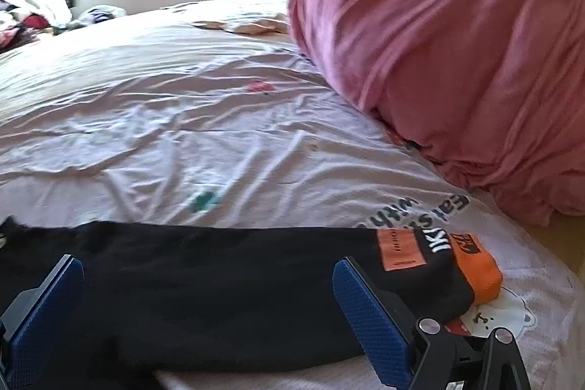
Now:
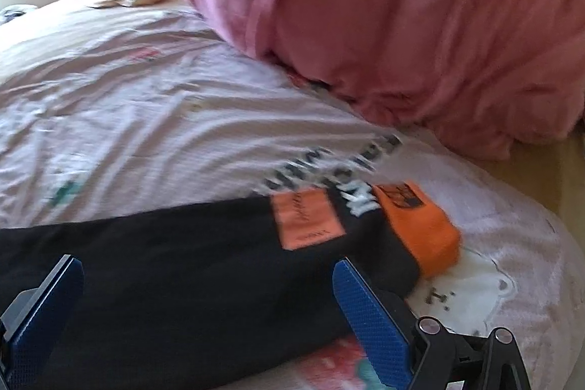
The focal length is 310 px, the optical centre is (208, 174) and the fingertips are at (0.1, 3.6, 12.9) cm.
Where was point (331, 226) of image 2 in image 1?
[417, 258]
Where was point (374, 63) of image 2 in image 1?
[459, 136]
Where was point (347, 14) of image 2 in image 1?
[445, 93]
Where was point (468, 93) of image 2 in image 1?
[523, 169]
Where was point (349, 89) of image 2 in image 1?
[436, 153]
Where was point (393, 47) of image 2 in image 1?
[475, 126]
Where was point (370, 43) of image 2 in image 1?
[459, 120]
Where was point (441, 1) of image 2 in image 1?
[517, 96]
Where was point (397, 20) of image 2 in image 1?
[481, 105]
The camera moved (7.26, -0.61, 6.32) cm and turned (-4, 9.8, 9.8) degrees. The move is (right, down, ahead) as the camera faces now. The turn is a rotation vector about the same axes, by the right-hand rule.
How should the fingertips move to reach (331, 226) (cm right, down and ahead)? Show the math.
Same point in image 1: (417, 258)
Lens distortion: too large to triangulate
Estimated depth ≈ 19.8 cm
Right of the camera ≈ 8.4 cm
Down from the camera ≈ 3.6 cm
From the fingertips = (right, down, depth) − fingertips = (8.4, 3.6, 19.8) − (0.1, 3.6, 12.9) = (8.3, 0.0, 6.9) cm
Between the fingers? no
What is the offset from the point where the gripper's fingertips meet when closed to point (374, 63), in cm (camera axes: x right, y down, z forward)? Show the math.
Same point in image 1: (459, 136)
Lens distortion: too large to triangulate
Estimated depth ≈ 24.7 cm
Right of the camera ≈ 15.7 cm
Down from the camera ≈ -10.4 cm
From the fingertips = (right, down, depth) − fingertips = (15.7, -10.4, 24.7) − (0.1, 3.6, 12.9) = (15.6, -14.0, 11.8) cm
Between the fingers? no
